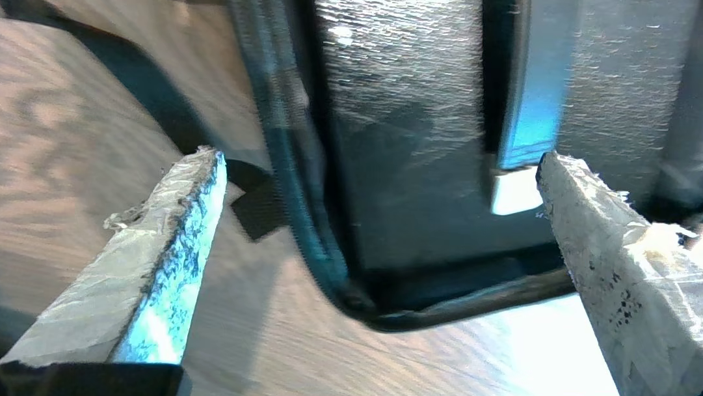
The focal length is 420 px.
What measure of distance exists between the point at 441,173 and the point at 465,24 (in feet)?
0.218

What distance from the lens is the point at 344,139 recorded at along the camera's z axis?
7.23 inches

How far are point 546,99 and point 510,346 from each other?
15.03 inches

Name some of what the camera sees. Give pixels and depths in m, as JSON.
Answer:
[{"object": "case", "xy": [397, 83], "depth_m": 0.174}]

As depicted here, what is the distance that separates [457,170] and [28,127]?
287 millimetres

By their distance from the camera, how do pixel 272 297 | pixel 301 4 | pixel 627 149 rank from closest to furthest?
pixel 301 4
pixel 627 149
pixel 272 297

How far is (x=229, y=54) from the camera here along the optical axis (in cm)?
28.2

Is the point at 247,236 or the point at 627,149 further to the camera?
the point at 247,236

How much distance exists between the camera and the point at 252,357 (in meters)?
0.421

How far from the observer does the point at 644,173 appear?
0.737ft

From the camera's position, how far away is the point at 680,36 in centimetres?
18.7

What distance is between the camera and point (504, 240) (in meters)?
0.226

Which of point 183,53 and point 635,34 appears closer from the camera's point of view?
point 635,34

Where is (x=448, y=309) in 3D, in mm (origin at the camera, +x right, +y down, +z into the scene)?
(52, 59, 224)

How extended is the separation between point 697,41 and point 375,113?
0.152 m

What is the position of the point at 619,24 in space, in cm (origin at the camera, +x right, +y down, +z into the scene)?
(11.9, -7.7, 18.2)

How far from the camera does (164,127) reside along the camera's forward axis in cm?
29.8

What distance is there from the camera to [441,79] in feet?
0.572
